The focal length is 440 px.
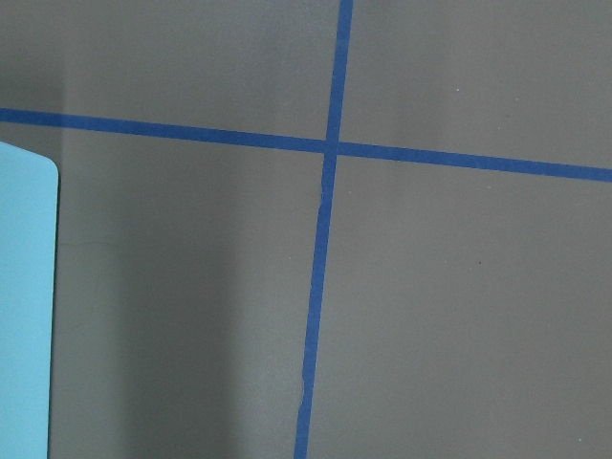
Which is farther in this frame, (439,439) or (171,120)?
(439,439)

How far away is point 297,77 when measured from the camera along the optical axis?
34.0 cm

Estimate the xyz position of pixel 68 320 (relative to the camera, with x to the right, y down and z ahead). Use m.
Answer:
(-0.187, 0.073, 0.346)

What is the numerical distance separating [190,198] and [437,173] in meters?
0.195

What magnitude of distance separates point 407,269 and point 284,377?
0.434ft

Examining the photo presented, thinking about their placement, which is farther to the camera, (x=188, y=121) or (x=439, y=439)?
(x=439, y=439)

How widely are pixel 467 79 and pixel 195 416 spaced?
0.344 m

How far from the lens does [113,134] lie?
0.338 meters

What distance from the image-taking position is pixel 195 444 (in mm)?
358

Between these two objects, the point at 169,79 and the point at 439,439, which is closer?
the point at 169,79

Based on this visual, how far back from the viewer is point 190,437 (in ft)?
1.172

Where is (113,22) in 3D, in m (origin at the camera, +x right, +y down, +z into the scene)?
(-0.146, -0.155, 0.332)

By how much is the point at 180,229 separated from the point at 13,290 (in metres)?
0.121

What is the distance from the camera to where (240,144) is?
1.122 ft

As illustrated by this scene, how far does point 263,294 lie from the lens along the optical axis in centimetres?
35.1

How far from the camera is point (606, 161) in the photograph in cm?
35.4

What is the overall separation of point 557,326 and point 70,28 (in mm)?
450

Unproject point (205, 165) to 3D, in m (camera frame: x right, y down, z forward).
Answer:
(-0.078, -0.048, 0.342)

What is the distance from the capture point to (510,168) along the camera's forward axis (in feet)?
1.150

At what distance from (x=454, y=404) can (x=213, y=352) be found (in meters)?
0.202

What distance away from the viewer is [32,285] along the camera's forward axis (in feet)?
1.060
